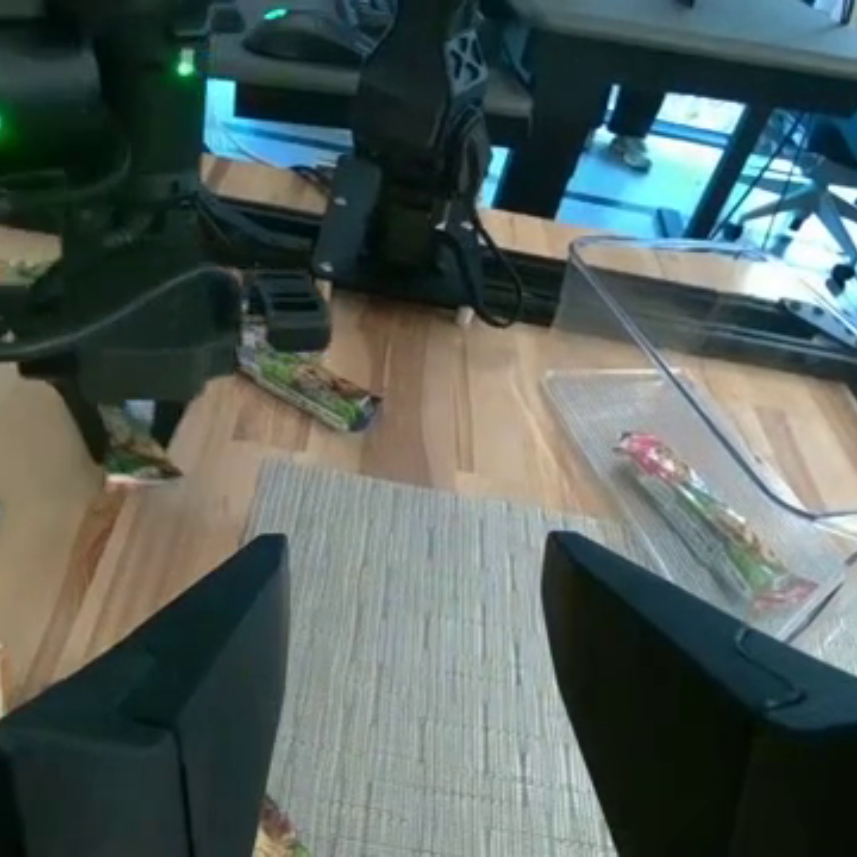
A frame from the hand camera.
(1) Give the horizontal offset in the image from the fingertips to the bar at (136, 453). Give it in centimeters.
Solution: 11.5 centimeters to the left
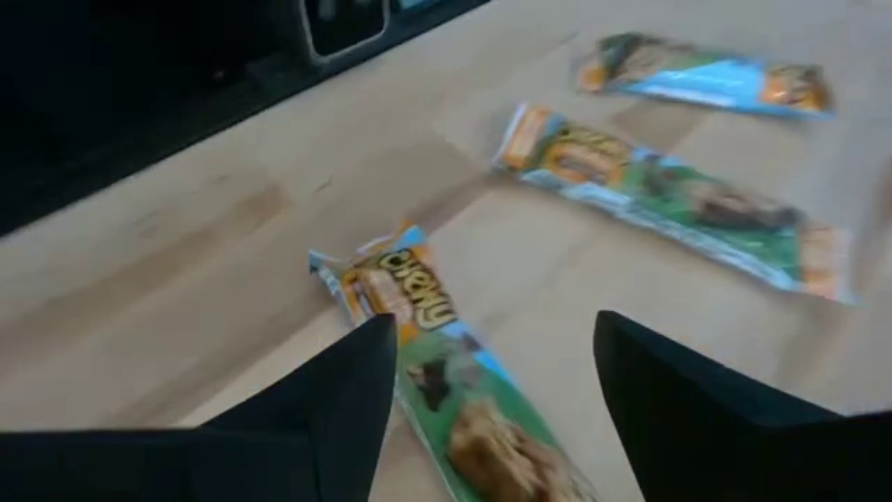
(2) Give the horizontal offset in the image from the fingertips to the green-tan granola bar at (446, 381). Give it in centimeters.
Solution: 1.3 centimeters to the left
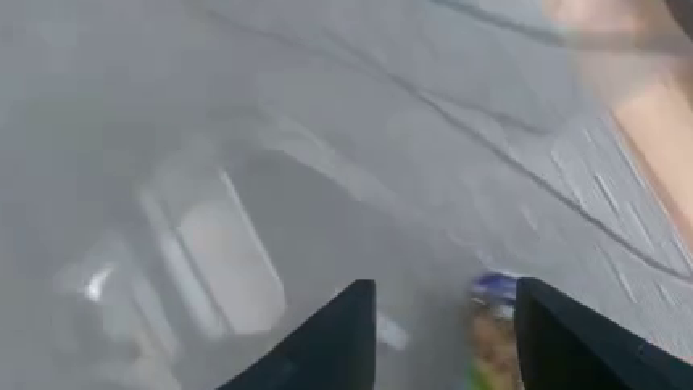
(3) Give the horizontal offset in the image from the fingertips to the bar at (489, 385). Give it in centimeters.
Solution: 3.1 centimeters to the right
